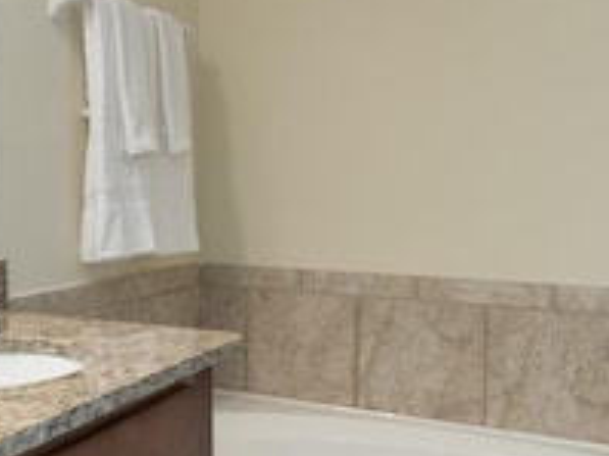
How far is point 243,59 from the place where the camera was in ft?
9.44

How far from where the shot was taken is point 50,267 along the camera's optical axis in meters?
2.10

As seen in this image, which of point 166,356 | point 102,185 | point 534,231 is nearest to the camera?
point 166,356

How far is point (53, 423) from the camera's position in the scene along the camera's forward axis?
38.4 inches

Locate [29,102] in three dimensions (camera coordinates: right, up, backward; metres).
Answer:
(-0.65, 0.30, -2.01)

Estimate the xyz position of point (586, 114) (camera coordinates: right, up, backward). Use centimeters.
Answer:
(68, 29, -259)

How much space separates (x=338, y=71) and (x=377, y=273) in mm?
613

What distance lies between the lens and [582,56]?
259cm

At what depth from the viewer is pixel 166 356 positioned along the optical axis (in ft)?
4.53

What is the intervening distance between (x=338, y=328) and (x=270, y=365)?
0.24m

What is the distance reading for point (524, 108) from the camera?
2.64 meters

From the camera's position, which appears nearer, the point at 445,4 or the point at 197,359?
the point at 197,359

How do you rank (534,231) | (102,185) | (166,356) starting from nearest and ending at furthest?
(166,356) → (102,185) → (534,231)

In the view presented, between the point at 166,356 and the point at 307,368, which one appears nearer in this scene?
the point at 166,356

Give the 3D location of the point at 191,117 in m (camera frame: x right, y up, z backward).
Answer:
(-0.36, 0.34, -2.77)

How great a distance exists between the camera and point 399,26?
2.73 meters

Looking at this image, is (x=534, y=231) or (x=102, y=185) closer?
(x=102, y=185)

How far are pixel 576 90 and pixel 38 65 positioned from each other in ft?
4.61

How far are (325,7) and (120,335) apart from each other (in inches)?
60.0

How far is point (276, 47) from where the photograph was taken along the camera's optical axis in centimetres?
284

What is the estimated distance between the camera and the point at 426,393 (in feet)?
8.87

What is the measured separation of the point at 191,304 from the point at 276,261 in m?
0.30

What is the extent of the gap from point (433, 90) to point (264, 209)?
591 mm
